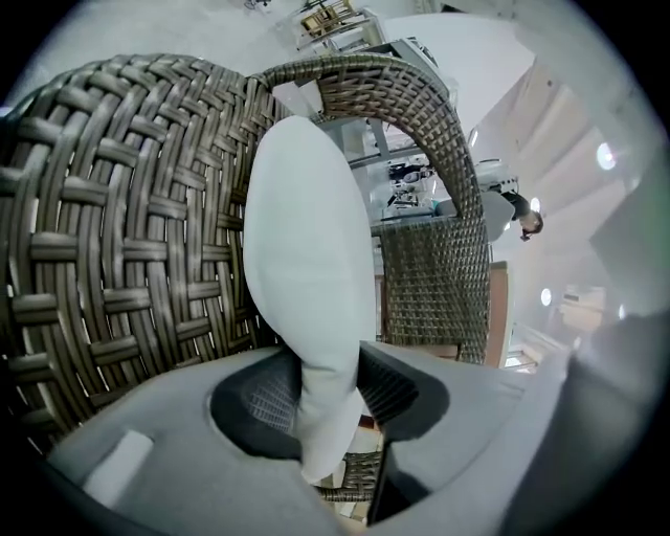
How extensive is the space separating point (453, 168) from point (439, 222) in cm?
10.9

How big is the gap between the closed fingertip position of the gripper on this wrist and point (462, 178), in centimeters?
33.8

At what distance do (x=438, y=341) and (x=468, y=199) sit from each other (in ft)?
0.99

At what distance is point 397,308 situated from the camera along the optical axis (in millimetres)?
318

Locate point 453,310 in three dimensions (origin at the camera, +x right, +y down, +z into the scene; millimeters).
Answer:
(263, 95, 289)

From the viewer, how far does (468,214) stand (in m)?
0.26

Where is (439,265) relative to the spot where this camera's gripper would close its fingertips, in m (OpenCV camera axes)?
(0.217, -0.056, 0.188)

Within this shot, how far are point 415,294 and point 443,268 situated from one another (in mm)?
83

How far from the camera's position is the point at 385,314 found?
32.4 centimetres

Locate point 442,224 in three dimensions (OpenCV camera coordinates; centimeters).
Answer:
(22.4, -8.6, 28.0)

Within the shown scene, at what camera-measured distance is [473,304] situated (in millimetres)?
282

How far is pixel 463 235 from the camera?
27.6 centimetres

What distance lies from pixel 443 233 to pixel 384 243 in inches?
4.96

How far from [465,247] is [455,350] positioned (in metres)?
0.23

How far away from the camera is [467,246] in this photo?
0.924 ft

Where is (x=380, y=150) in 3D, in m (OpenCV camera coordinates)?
(0.259, -0.633, 0.725)

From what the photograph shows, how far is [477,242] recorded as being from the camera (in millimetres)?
277

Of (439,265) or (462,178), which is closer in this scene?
(462,178)

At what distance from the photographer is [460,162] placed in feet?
0.67

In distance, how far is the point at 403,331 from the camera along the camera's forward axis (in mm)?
308

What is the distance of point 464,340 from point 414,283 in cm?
17.7
